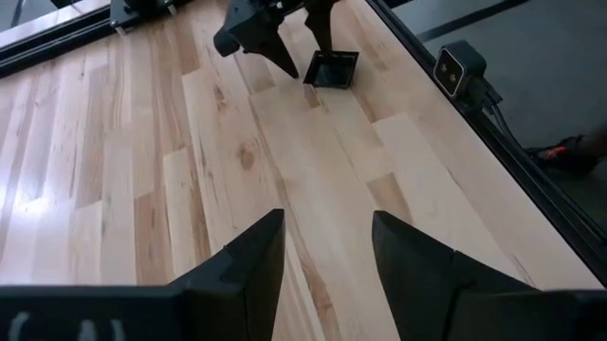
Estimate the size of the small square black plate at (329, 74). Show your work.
True span ≈ 5.9 cm
Opposite edges: (309, 67), (353, 70)
Apparent span = sqrt((353 - 309)^2 + (70 - 67)^2) = 44 px
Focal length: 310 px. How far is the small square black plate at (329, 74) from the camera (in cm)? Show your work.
Distance from the camera = focal length * true span / apparent span = 310 * 5.9 / 44 = 41.6 cm
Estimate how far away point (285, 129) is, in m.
0.390
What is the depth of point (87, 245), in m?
0.364
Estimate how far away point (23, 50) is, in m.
0.606
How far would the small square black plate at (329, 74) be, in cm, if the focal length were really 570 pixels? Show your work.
Distance from the camera = focal length * true span / apparent span = 570 * 5.9 / 44 = 76.4 cm
